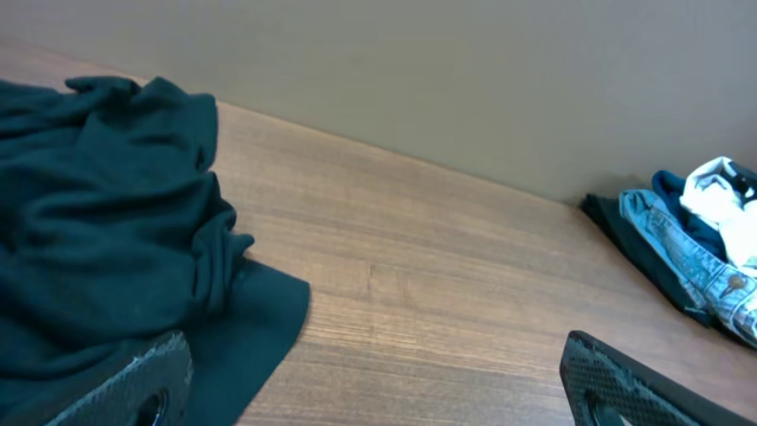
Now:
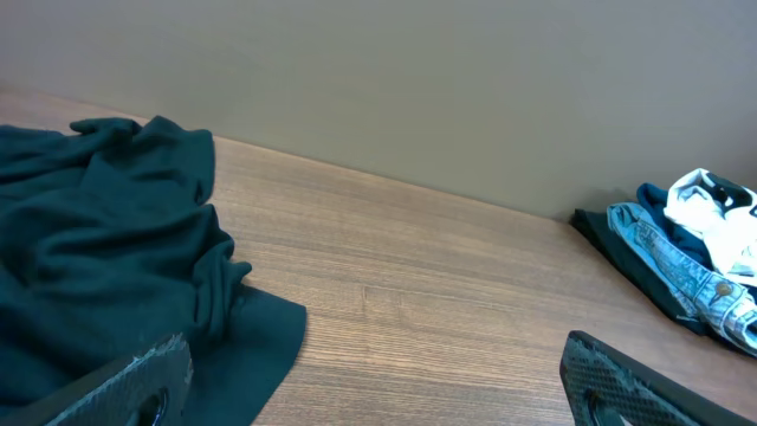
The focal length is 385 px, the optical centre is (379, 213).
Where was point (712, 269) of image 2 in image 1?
[726, 261]
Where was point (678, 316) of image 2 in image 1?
[686, 307]
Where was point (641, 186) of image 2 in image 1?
[657, 173]
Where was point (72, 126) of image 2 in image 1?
[68, 83]
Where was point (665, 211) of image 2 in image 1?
[681, 199]
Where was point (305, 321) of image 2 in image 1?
[309, 298]
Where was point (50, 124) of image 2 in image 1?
[44, 80]
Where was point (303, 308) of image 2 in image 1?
[306, 284]
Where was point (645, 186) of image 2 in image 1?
[661, 173]
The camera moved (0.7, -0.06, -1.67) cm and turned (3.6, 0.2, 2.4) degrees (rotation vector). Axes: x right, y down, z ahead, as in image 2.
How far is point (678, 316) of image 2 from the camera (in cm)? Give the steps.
Match in image 1: (686, 307)
Lens distortion: small
Without the rotation = (686, 307) rotated by (-3.6, -0.2, -2.4) degrees = (693, 320)
Shift in x = 693 − 678 = 15 px
Pixels from centre = 693 − 379 = 314 px
Depth = (focal length × move right − pixels from centre × move ahead) ÷ shift = (385 × 0.7 − 314 × (-1.67)) ÷ 15 = (269.5 − (-524.38)) ÷ 15 = 793.88 ÷ 15 = 52.9 cm
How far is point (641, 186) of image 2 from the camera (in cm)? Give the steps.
Match in image 1: (657, 173)
Lens distortion: small
Without the rotation = (657, 173) rotated by (-3.6, -0.2, -2.4) degrees = (652, 186)
Shift in x = 652 − 641 = 11 px
Pixels from centre = 652 − 379 = 273 px
Depth = (focal length × move right − pixels from centre × move ahead) ÷ shift = (385 × 0.7 − 273 × (-1.67)) ÷ 11 = (269.5 − (-455.91)) ÷ 11 = 725.41 ÷ 11 = 65.9 cm
